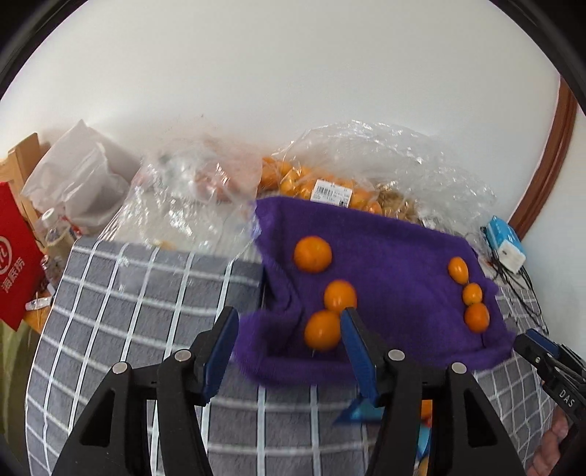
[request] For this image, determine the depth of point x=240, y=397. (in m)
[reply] 0.147
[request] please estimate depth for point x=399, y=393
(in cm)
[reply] 5.2
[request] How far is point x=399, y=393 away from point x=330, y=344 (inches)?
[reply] 4.8
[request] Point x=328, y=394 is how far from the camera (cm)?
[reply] 15.9
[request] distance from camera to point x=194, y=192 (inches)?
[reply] 9.6
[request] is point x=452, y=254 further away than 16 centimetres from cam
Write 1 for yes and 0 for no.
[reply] 1
